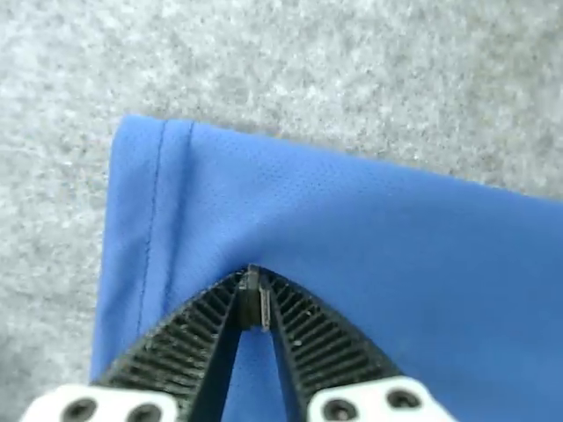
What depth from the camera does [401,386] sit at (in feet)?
0.250

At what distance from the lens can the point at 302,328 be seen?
0.095m

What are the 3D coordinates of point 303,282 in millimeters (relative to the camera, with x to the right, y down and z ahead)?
(9, 22, 119)

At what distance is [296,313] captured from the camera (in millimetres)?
102

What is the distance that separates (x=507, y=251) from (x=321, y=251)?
5.5 cm

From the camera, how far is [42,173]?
119 mm

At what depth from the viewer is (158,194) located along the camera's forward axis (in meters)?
0.118

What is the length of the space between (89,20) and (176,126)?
1.51 inches

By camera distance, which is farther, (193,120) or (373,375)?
(193,120)

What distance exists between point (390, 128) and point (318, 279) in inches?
1.92

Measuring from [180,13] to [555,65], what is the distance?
108 millimetres

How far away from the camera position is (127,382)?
0.080m

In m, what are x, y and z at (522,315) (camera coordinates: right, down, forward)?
(0.076, 0.033, 0.122)

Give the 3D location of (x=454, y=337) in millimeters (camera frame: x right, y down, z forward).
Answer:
(55, 39, 123)

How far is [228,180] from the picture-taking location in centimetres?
11.8

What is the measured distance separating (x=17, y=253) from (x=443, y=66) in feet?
0.451

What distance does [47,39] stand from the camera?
11.5cm

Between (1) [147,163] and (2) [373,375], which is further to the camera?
(1) [147,163]

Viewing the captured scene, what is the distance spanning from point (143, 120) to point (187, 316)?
0.187 ft

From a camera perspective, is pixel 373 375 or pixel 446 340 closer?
pixel 373 375

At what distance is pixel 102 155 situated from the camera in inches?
4.65
